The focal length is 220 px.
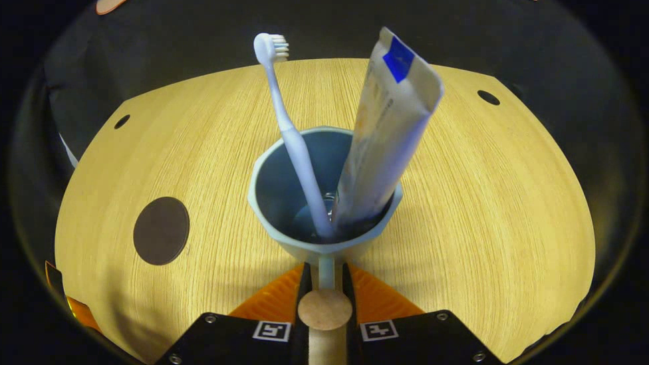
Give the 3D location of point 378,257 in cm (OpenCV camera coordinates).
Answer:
(4.7, 7.4, 17.0)

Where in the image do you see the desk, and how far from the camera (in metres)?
[493, 209], 0.182 metres

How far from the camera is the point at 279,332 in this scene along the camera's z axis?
0.064 metres

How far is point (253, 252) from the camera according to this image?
0.173m

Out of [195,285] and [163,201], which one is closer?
[195,285]

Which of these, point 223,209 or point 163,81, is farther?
point 163,81

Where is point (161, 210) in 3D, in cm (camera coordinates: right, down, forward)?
(-19.5, 4.1, 19.9)

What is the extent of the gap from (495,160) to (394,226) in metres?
0.190

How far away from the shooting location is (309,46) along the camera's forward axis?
14.00 inches

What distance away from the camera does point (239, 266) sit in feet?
0.546

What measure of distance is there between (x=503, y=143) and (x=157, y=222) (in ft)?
1.614

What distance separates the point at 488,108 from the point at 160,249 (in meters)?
0.555

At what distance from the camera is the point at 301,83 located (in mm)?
345

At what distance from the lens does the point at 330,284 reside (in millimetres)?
105

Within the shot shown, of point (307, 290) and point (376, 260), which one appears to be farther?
point (376, 260)

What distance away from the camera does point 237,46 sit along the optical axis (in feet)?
1.136

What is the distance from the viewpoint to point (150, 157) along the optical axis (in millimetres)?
253

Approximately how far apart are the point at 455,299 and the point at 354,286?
0.114 metres
